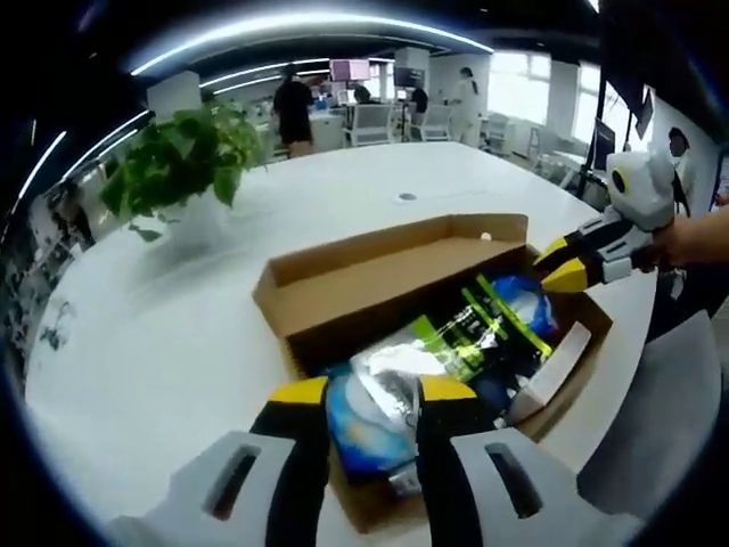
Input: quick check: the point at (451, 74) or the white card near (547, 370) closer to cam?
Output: white card near (547, 370)
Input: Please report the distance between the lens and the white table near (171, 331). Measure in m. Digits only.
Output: 0.3
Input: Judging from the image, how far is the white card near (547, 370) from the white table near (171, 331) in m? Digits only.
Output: 0.5
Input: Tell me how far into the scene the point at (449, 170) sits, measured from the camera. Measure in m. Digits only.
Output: 0.7
